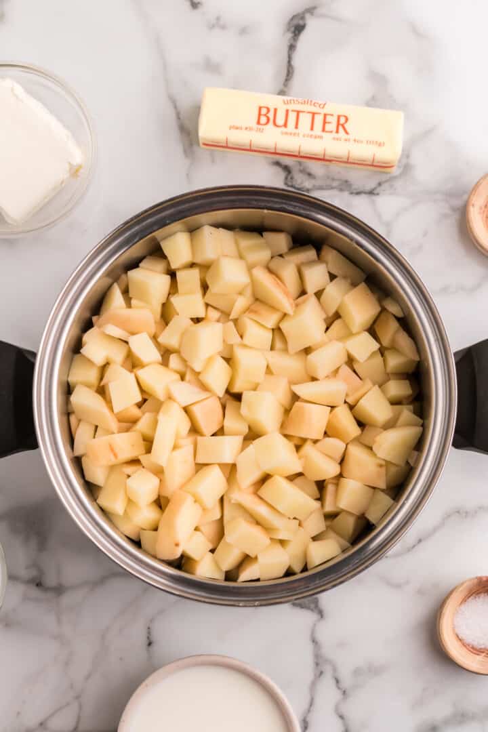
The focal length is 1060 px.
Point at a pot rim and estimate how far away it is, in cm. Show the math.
Pixel: (95, 516)
Edge pixels: (154, 206), (326, 586)
Apparent span = √((326 − 154)² + (586 − 206)²) = 417 px
Real span ≈ 23.0 cm
Distance = focal length × real span ÷ apparent span = 1060 × 23.0 ÷ 417 = 58.5 cm
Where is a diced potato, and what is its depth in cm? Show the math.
Pixel: (165, 432)
Edge pixels: (158, 463), (172, 400)
Apparent span = √((172 − 158)² + (463 − 400)²) = 65 px
Real span ≈ 3.6 cm
Distance = focal length × real span ÷ apparent span = 1060 × 3.6 ÷ 65 = 58.7 cm
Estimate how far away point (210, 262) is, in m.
0.619
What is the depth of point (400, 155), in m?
0.652
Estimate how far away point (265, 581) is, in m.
0.595
